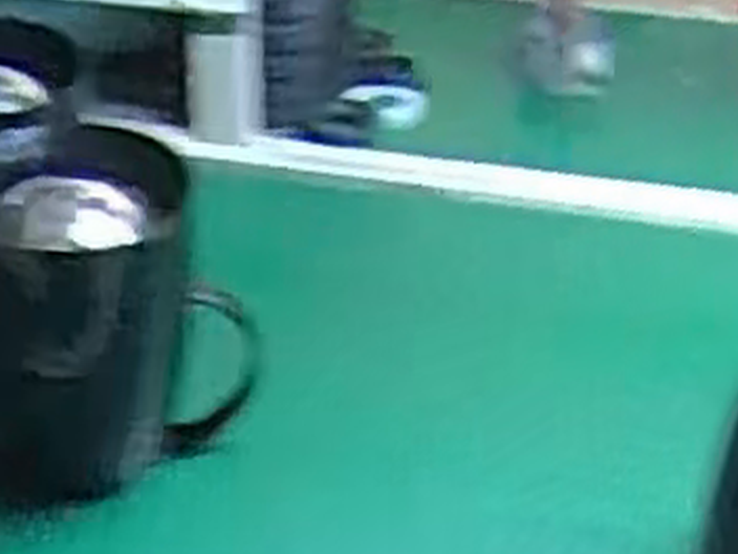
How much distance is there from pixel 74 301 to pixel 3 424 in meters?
0.172

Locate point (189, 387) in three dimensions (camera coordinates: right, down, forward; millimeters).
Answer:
(-102, 63, 865)

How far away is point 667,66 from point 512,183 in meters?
0.193

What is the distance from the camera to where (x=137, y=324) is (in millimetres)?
811

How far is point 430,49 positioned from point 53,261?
49.0 cm

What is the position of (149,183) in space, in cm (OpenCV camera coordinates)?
(-11.8, -5.0, 82.0)

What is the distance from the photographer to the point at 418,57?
1173mm

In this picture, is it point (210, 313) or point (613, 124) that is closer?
point (210, 313)

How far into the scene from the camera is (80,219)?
0.796m

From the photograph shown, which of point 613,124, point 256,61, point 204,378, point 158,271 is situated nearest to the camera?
point 158,271

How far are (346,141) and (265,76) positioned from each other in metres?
0.094

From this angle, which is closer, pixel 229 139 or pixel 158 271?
pixel 158 271

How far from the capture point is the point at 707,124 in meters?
1.247

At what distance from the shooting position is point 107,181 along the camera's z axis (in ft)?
2.613

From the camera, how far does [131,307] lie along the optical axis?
0.798 m

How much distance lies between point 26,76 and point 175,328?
189 mm

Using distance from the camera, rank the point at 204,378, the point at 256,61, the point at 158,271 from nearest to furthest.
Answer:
the point at 158,271 → the point at 204,378 → the point at 256,61

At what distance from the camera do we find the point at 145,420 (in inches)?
34.82

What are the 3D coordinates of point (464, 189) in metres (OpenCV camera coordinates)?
(0.068, -0.062, 1.082)

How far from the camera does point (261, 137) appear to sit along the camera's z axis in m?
1.167

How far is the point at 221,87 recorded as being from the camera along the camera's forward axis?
1.132 meters

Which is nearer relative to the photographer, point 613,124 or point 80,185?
point 80,185

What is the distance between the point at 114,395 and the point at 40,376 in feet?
0.143
